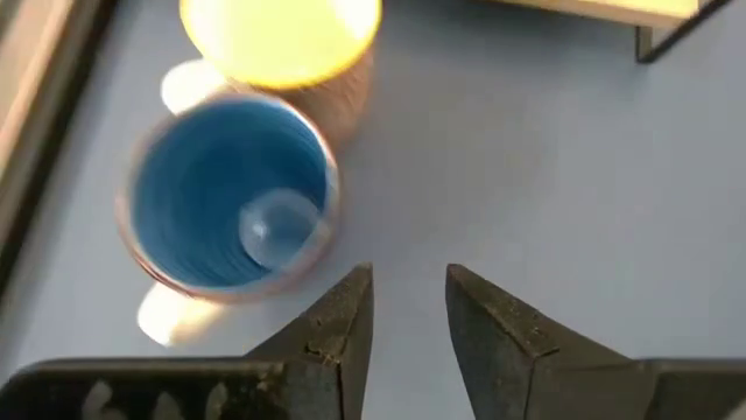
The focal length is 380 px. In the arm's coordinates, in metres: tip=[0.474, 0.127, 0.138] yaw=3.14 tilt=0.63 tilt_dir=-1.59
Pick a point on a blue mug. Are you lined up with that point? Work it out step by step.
Blue mug: at (239, 153)
Going straight down, the gripper lands at: (391, 302)
Offset right in the picture: about -0.076 m
Offset up in the picture: about 0.067 m
Picture right, in the arm's axes = (cos(yaw), sin(yaw)) = (cos(3.14), sin(3.14)) = (-1.000, 0.002)
Picture up, in the arm's axes = (-sin(yaw), cos(yaw)) = (-0.002, -1.000)
Move = offset right * picture right + offset up * picture up = -0.076 * (-1.000, 0.002) + 0.067 * (-0.002, -1.000) = (0.076, -0.067) m
New position = tip + move = (0.474, 0.127) + (0.076, -0.067) = (0.550, 0.060) m
Distance to move = sqrt(0.076^2 + (-0.067)^2) = 0.101 m
Lined up (within 0.02 m)? 0.101 >= 0.02, so no
